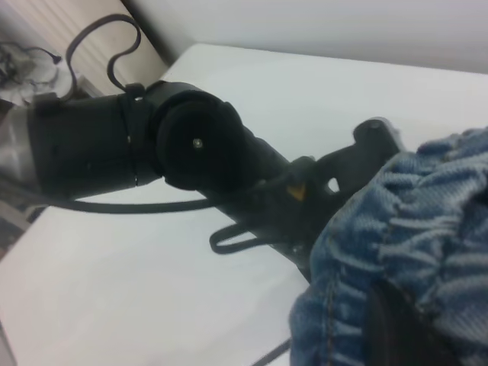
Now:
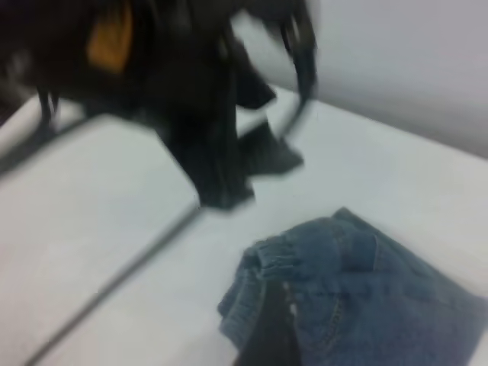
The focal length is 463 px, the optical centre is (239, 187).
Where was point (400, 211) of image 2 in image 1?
out of view
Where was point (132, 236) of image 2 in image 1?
[203, 252]
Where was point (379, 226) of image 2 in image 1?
out of view
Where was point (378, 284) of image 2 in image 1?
out of view
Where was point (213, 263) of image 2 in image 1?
[297, 282]
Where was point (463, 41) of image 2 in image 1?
out of view
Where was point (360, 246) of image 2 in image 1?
out of view
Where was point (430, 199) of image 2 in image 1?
out of view
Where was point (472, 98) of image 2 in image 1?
out of view
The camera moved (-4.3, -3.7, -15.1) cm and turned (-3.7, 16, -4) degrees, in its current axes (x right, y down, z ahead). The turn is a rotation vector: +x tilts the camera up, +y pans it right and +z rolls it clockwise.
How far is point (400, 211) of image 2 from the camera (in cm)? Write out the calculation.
Same point in image 1: out of view, so can't triangulate
Depth by eye ≈ 56.1 cm
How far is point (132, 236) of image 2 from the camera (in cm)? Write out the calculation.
Same point in image 1: (203, 252)
Lens distortion: small
Without the rotation = (203, 252) rotated by (3.7, -16, 4) degrees = (63, 217)
Disparity in x = 63 - 132 = -69 px
Pixels from centre = 63 - 239 = -176 px
Depth = (focal length · move right - pixels from centre · move ahead) / disparity = (463 · (-4.3) - (-176) · (-15.1)) / (-69) = (-1990.9 - 2657.6) / (-69) = -4648.5 / (-69) = 67.4 cm
